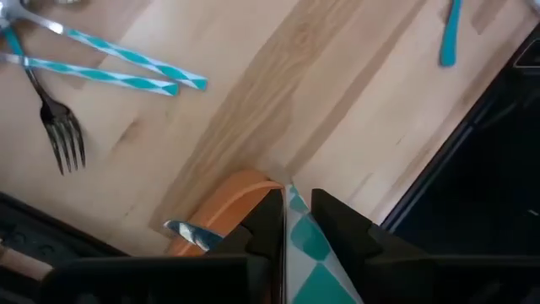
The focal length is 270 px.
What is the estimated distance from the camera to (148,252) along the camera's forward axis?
0.248m

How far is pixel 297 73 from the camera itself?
0.826 ft

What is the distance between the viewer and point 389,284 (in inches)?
1.93

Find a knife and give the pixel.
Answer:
[305,245]

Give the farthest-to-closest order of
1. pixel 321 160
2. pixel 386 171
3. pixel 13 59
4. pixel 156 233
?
pixel 386 171 > pixel 321 160 > pixel 156 233 > pixel 13 59

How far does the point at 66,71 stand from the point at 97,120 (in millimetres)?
39

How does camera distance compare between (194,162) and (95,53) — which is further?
(194,162)

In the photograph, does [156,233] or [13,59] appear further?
[156,233]

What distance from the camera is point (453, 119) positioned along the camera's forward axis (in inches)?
12.40

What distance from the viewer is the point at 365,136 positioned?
28.7cm

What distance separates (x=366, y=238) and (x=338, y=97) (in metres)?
0.220

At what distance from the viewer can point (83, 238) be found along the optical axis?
0.223 metres

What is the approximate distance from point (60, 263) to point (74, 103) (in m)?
0.122

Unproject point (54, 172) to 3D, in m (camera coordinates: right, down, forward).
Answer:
(-0.171, 0.014, 0.212)

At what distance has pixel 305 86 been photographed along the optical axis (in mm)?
257

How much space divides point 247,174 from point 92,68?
0.473ft

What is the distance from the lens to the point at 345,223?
2.95 inches

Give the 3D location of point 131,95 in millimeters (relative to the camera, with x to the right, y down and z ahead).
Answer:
(-112, -47, 216)
